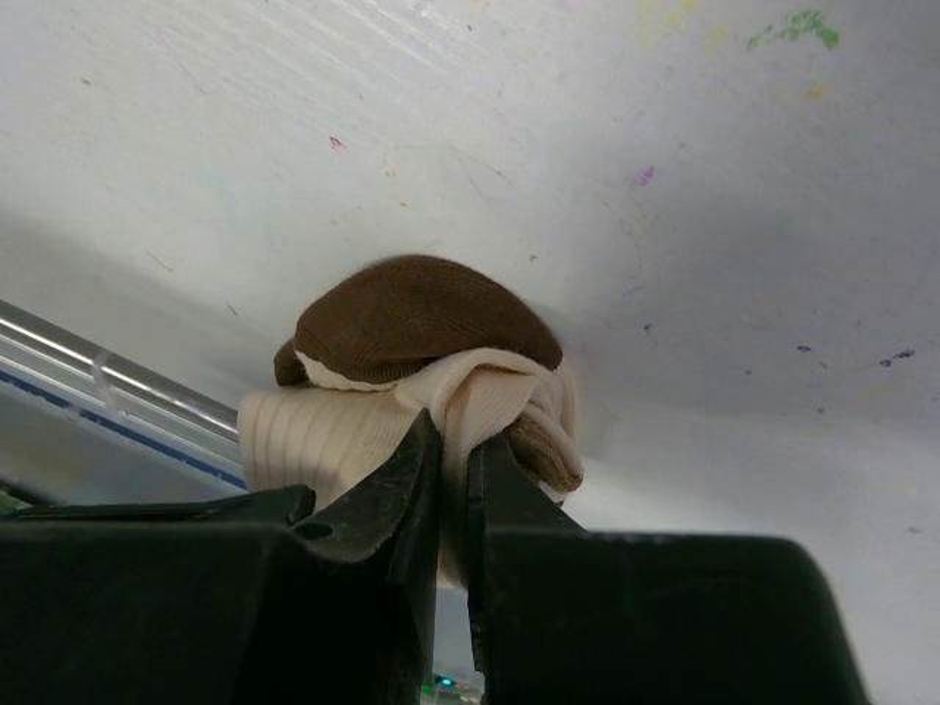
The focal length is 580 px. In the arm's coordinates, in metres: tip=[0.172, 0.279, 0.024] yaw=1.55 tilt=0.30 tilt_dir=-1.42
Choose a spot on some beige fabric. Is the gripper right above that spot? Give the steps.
Beige fabric: at (320, 439)
Where the gripper would land: (480, 372)
Error right in the image ≈ -0.038 m
Error up in the image ≈ -0.013 m
Image right, in the arm's axes = (cos(yaw), sin(yaw)) = (cos(1.55), sin(1.55)) = (0.021, 1.000)
Image up, in the arm's axes = (-sin(yaw), cos(yaw)) = (-1.000, 0.021)
Move = error right × image right + error up × image up = -0.038 × (0.021, 1.000) + (-0.013) × (-1.000, 0.021) = (0.012, -0.038) m
New position = tip + move = (0.172, 0.279) + (0.012, -0.038) = (0.184, 0.241) m
Distance to move = √(0.012² + (-0.038)²) = 0.040 m
Lined up (within 0.02 m)? 0.040 ≥ 0.02, so no
